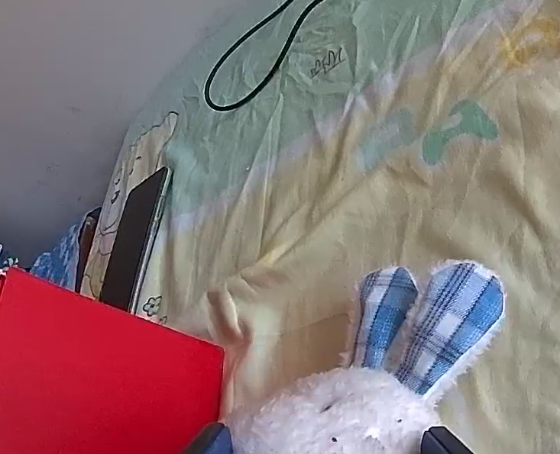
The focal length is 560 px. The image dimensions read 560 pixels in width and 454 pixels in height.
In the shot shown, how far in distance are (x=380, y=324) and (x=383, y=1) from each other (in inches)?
9.02

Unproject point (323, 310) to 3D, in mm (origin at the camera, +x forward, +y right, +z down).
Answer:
(255, 20, 37)

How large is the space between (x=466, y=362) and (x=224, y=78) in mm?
385

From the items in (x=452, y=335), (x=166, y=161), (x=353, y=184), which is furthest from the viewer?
(x=166, y=161)

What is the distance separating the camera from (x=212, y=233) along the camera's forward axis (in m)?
0.382

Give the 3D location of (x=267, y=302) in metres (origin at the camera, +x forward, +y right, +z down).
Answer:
(0.288, -0.007, 0.038)

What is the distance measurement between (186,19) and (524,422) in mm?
534

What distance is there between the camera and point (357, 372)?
0.157m

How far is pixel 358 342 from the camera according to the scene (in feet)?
0.646

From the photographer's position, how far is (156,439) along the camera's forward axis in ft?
0.852

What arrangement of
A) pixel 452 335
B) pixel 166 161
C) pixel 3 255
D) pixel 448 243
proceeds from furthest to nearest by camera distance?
pixel 3 255 → pixel 166 161 → pixel 448 243 → pixel 452 335

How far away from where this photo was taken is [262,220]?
33.8cm

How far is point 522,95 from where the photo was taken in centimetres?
20.6

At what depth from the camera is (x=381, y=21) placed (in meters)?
0.327

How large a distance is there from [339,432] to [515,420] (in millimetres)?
65

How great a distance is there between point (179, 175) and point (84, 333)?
22.9 centimetres

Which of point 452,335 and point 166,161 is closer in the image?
point 452,335

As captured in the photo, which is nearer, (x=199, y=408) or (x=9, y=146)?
(x=199, y=408)

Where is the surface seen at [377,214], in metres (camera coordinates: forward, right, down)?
(0.250, 0.043, -0.006)

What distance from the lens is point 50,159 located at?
2.577ft

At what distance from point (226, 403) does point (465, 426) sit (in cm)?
14.1

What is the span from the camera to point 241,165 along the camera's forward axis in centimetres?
39.1
